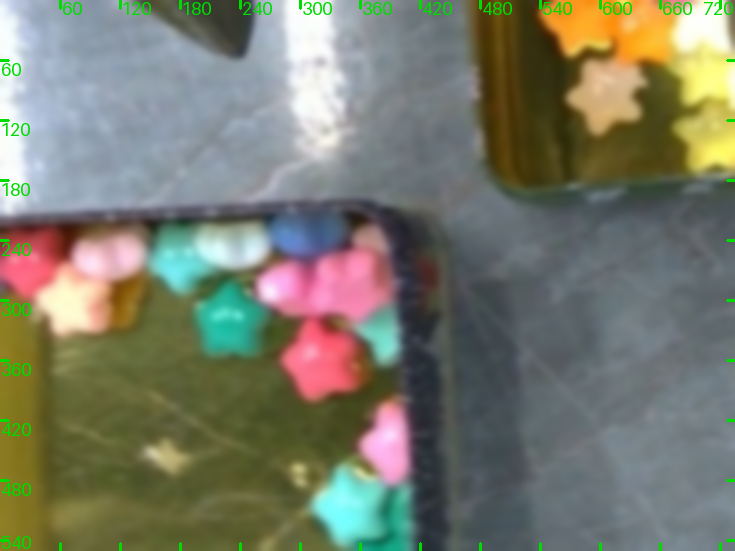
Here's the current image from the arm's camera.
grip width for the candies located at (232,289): 0.9 inches
